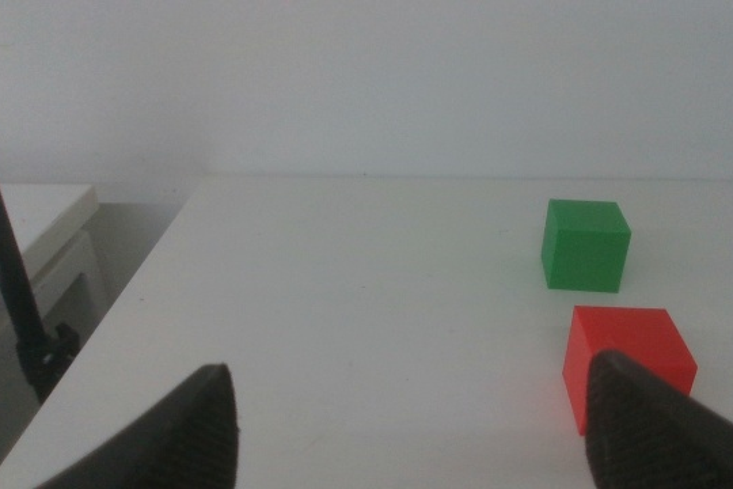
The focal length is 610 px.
Any idea how wide the green cube seen at (587, 245) is?
Answer:
approx. 6.0 cm
I'd like the distance from the camera to the red cube seen at (634, 330).
Answer:
approx. 32.4 cm
Depth reading at the dark pole seen at (3, 245)?
Answer:
approx. 42.5 cm
